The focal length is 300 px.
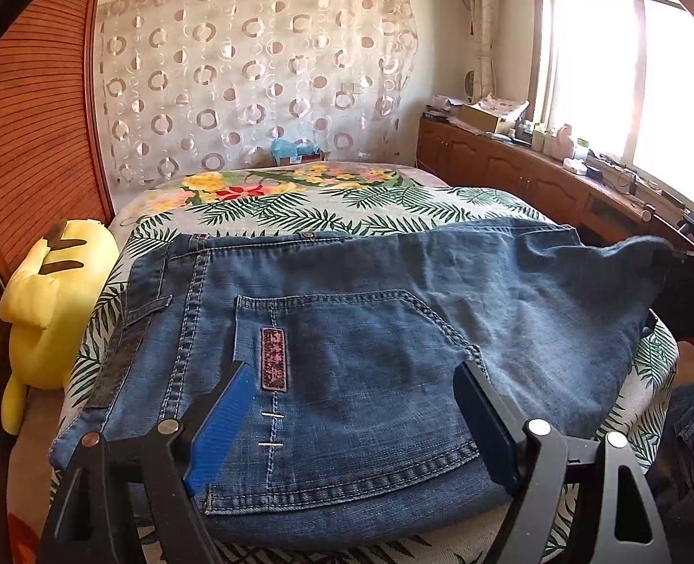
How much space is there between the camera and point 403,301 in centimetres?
22.1

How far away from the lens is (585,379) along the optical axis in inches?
6.48

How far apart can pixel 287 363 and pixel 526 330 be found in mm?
182

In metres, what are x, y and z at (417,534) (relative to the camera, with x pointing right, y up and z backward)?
(0.031, -0.114, -0.099)

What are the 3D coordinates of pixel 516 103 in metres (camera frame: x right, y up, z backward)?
(1.129, 1.215, -1.559)

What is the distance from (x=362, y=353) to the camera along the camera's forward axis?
0.182m

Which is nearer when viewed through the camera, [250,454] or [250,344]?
[250,454]

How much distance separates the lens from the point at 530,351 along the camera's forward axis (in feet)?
0.624

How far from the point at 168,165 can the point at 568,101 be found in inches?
105.15

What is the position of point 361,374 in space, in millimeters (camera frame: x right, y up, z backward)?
(8, -53, -169)

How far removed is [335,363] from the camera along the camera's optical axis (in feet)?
0.570

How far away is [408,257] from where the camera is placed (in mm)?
249

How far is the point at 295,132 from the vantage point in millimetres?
1868

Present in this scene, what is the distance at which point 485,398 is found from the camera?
0.082 metres

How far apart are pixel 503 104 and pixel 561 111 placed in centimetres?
42.2

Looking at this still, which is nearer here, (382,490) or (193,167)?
(382,490)

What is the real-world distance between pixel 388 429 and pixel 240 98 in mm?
2052

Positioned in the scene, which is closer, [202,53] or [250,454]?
[250,454]

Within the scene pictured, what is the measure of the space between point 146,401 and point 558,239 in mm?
437

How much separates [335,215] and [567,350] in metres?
0.293

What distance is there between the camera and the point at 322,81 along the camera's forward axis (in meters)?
1.705

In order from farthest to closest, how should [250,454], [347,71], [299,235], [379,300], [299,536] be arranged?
[347,71] > [299,235] > [379,300] > [250,454] > [299,536]

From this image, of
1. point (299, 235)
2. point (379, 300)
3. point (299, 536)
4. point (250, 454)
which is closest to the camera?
point (299, 536)
